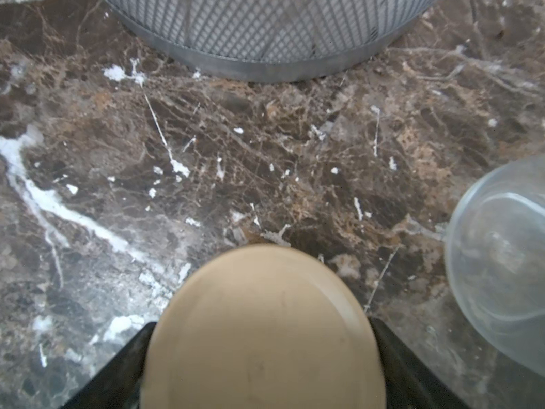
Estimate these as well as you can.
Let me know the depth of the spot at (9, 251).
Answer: 0.103 m.
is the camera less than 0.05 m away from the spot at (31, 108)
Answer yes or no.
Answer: No.
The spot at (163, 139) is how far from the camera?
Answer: 0.111 m.
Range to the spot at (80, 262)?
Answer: 0.105 m.
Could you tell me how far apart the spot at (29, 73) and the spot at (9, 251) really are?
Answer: 0.082 m.
